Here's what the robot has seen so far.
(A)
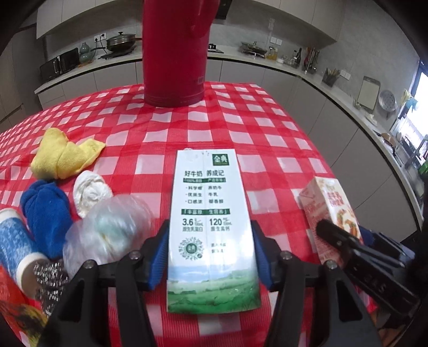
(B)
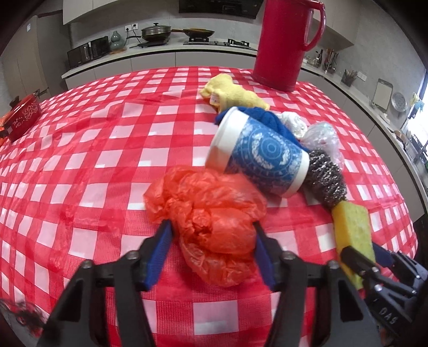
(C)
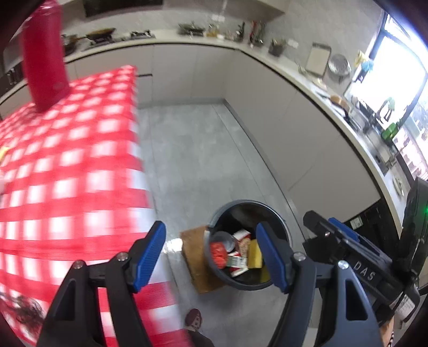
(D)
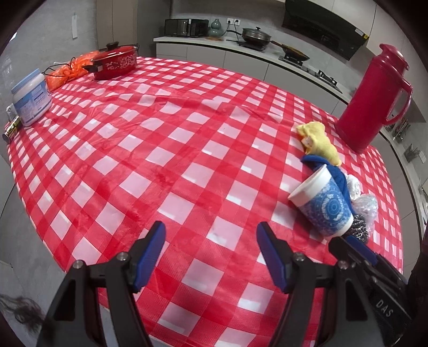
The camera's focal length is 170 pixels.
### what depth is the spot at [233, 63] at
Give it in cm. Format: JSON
{"estimate_cm": 129.6}

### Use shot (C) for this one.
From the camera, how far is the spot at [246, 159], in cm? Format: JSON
{"estimate_cm": 147.1}

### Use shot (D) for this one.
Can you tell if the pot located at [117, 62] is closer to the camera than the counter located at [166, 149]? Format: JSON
{"estimate": false}

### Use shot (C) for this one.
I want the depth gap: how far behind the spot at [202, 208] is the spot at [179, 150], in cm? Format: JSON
{"estimate_cm": 24.8}

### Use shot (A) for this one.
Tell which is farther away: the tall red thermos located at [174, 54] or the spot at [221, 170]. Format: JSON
{"estimate": "tall red thermos located at [174, 54]"}

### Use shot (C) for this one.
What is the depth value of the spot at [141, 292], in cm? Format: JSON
{"estimate_cm": 12.4}

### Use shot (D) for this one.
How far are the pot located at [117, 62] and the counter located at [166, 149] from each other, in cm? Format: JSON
{"estimate_cm": 42.1}

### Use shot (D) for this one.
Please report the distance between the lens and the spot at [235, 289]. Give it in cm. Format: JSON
{"estimate_cm": 14.1}

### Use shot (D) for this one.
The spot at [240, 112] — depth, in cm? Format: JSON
{"estimate_cm": 30.3}

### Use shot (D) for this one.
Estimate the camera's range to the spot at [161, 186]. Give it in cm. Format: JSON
{"estimate_cm": 19.8}

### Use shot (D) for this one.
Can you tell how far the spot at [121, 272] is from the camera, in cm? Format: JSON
{"estimate_cm": 6.2}

